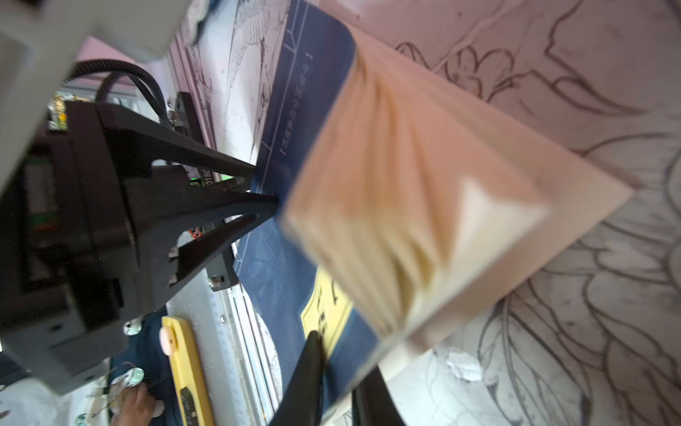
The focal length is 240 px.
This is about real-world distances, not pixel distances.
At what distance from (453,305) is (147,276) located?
0.115m

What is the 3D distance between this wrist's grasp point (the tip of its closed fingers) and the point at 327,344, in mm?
8

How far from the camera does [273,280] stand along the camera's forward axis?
169 mm

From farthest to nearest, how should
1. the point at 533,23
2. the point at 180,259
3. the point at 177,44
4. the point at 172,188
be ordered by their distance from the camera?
the point at 177,44, the point at 180,259, the point at 172,188, the point at 533,23

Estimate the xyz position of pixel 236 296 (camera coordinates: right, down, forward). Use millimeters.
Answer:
(-101, 86, 247)

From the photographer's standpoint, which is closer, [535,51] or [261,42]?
[535,51]

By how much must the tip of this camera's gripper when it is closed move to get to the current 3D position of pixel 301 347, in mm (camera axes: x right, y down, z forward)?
(-19, 32, 57)

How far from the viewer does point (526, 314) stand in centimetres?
7.1

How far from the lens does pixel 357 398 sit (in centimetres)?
6.4

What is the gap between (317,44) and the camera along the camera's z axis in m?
0.101

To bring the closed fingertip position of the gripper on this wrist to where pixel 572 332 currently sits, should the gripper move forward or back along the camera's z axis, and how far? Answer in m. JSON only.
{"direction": "back", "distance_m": 0.030}

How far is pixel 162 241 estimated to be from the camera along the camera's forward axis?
8.8cm

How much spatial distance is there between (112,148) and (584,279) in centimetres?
16.8

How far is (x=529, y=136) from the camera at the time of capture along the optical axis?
64 millimetres

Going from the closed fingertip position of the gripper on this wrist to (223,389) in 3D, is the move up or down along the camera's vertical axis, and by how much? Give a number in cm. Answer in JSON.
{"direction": "down", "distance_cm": 18.4}

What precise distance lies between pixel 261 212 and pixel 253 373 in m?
0.195

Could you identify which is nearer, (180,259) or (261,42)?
(180,259)

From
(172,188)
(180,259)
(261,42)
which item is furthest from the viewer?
(261,42)

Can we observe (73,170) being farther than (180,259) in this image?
No

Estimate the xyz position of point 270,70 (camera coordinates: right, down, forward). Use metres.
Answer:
(-0.038, -0.077, 0.145)

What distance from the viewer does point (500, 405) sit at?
0.080 metres

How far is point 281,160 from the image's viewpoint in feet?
0.437

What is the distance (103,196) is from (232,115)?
132mm

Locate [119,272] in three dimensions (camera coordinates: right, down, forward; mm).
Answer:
(-72, 20, 80)

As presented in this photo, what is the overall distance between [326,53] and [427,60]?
41 millimetres

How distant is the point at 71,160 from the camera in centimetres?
8.0

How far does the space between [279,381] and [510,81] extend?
242 millimetres
